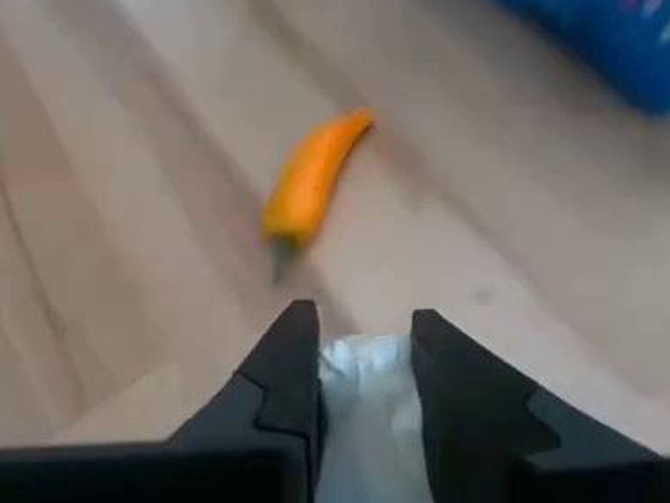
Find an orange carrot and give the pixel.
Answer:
(313, 176)

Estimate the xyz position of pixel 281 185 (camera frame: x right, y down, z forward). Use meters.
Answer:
(-0.016, -0.019, 0.168)

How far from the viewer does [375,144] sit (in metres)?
0.182

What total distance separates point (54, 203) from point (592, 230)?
167mm

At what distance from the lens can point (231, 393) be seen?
0.232 ft

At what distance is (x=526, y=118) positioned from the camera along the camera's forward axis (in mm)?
179

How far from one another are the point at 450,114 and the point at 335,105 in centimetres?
3.8

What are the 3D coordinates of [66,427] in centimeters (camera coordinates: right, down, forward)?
(-7.2, 4.7, 15.5)

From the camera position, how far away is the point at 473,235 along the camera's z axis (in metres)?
0.164

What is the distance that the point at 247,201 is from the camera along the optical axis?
0.589ft

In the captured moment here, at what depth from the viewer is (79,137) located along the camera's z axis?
20.2cm

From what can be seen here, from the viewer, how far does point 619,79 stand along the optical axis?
0.173 meters

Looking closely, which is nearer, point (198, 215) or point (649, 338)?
point (649, 338)

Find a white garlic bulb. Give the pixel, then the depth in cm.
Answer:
(370, 415), 9.4 cm

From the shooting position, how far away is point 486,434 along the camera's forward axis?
0.223 feet

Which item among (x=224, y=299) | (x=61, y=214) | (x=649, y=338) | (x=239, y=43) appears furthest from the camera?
(x=239, y=43)

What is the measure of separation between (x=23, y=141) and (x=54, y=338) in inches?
3.19

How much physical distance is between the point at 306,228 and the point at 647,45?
0.339 ft

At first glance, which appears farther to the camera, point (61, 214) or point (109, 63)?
point (109, 63)
